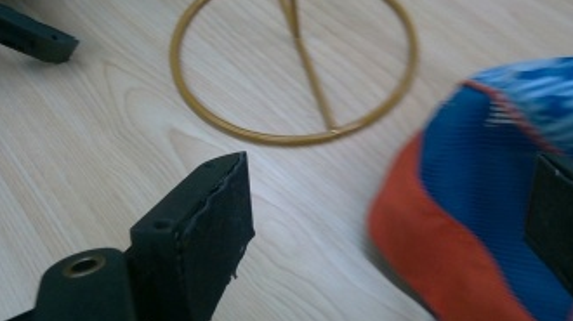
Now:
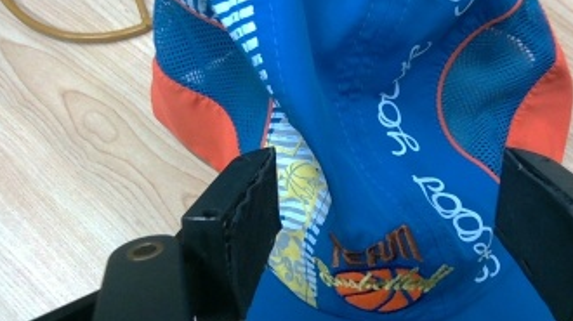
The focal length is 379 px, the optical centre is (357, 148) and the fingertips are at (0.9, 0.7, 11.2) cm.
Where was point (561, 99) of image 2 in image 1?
out of view
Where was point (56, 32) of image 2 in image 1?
[233, 129]
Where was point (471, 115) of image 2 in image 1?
out of view
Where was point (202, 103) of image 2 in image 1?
[453, 231]
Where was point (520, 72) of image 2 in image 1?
out of view
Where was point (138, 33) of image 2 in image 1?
[322, 141]
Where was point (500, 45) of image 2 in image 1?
out of view
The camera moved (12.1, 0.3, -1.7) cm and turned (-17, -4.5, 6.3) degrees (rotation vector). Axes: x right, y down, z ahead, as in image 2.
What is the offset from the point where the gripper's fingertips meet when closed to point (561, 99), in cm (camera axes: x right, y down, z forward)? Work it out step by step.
Match in image 1: out of view, so can't triangulate
Depth by eye ≈ 17.7 cm
Right of the camera = (x - centre x) × depth / focal length = (561 - 357) × 17.7 / 379 = 9.5 cm
Down from the camera = (y - centre y) × depth / focal length = (99 - 148) × 17.7 / 379 = -2.3 cm
From the fingertips = (right, down, depth) - fingertips = (9.5, -2.3, 17.7) - (0.9, 0.7, 11.2) = (8.6, -3.0, 6.5) cm
If I closed now, would that point be between the fingertips? no
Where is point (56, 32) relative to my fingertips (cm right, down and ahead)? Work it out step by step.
Match in image 1: (233, 129)
Lens distortion: small
Corrected for the turn = (233, 129) rotated by (17, 4.5, -6.3) degrees = (252, 26)
Disparity in x = 252 - 56 = 196 px
Pixels from centre = 252 - 357 = -105 px
Depth = (focal length × move right - pixels from centre × move ahead) / disparity = (379 × 12.1 - (-105) × (-1.7)) / 196 = (4585.9 - 178.5) / 196 = 4407.4 / 196 = 22.5 cm
Right of the camera ≈ -18.1 cm
Down from the camera ≈ -7.0 cm
From the fingertips = (right, down, depth) - fingertips = (-18.1, -7.0, 22.5) - (0.9, 0.7, 11.2) = (-19.0, -7.7, 11.3) cm
If I closed now, would that point be between the fingertips? no
